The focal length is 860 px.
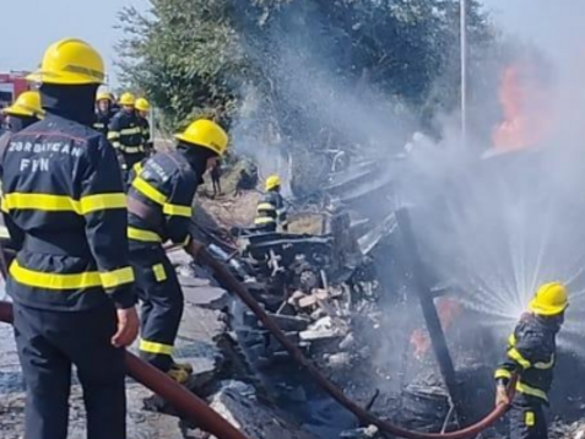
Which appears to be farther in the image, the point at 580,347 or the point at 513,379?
the point at 580,347

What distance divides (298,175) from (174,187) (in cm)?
1460

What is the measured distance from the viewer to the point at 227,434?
4.09 m

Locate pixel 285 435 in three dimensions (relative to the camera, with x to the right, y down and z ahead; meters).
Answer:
(-0.05, 1.57, 6.32)

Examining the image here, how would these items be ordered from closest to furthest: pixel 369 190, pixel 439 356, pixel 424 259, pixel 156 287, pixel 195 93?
1. pixel 156 287
2. pixel 439 356
3. pixel 424 259
4. pixel 369 190
5. pixel 195 93

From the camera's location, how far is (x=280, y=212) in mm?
12263

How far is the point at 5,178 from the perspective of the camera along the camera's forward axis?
3.51m

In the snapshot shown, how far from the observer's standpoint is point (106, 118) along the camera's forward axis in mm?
12651

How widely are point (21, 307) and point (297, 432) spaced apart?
357 cm

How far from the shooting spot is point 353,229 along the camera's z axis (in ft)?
36.5

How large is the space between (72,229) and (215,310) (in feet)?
17.7

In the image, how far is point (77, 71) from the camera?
11.4ft

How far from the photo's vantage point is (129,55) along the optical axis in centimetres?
2260

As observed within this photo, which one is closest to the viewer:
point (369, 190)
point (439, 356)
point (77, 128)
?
point (77, 128)

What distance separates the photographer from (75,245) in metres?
3.42

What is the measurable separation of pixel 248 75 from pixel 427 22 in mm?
4880

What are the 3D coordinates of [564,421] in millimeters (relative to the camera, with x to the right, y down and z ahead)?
(2349, 1741, 7420)

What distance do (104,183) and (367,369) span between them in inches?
229

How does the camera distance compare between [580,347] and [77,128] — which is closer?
[77,128]

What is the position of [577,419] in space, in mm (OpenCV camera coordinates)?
(2446, 1724, 7389)

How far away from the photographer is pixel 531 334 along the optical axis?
19.1ft

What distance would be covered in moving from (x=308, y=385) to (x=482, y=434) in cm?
176
